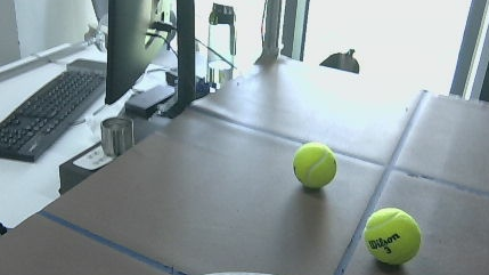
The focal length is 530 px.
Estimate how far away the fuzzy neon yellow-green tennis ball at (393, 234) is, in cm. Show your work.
Real size ≈ 6.6 cm
Endpoints: (373, 255), (411, 217)
Size in pixels = √((411 - 373)² + (255 - 217)²) = 54 px
Depth = focal length · real size / size in pixels = 530 · 6.6 / 54 = 64.8 cm
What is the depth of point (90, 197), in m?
0.771
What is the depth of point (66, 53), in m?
1.603
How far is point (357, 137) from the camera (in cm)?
98.1
